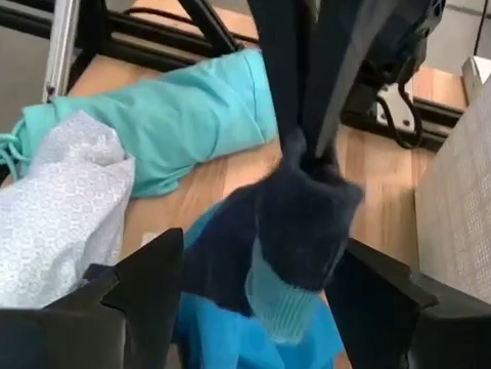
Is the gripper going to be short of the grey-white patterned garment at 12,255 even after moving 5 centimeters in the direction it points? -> Yes.
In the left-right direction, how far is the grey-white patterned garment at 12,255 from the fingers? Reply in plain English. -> To line the gripper up with the grey-white patterned garment at 12,255, it needs to move 15.8 centimeters to the left.
